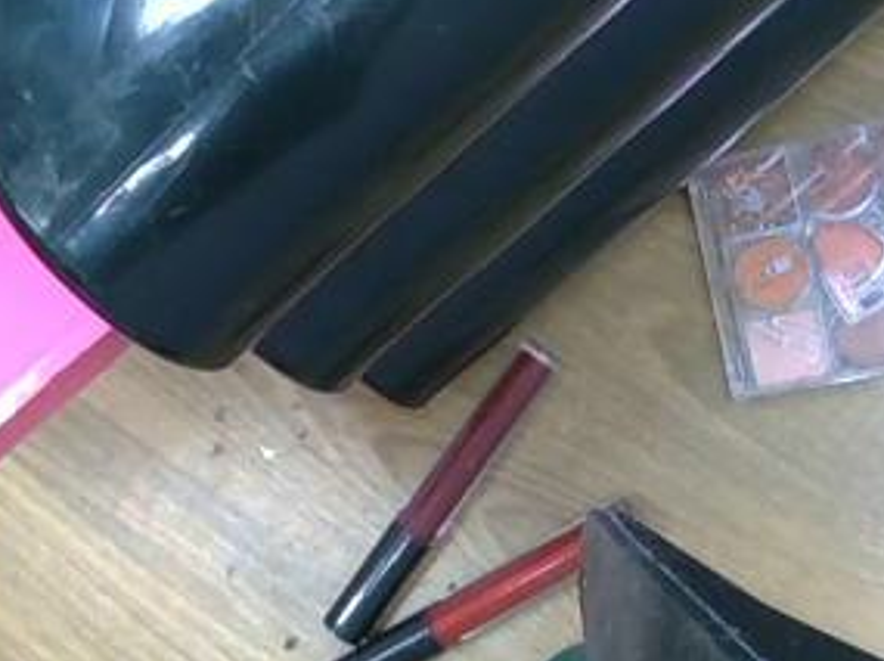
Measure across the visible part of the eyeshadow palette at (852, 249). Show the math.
Physical span ~ 6.4 cm
Endpoints: (829, 135), (878, 372)
Span in the image = sqrt((878 - 829)**2 + (372 - 135)**2) = 242 px
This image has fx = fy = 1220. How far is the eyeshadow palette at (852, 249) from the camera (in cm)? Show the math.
Distance = focal length * physical span / span in the image = 1220 * 6.4 / 242 = 32.3 cm
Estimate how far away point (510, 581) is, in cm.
34.1
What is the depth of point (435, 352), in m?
0.317
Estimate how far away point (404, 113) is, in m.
0.198
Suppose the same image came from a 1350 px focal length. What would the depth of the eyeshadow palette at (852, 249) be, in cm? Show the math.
Distance = focal length * physical span / span in the image = 1350 * 6.4 / 242 = 35.7 cm
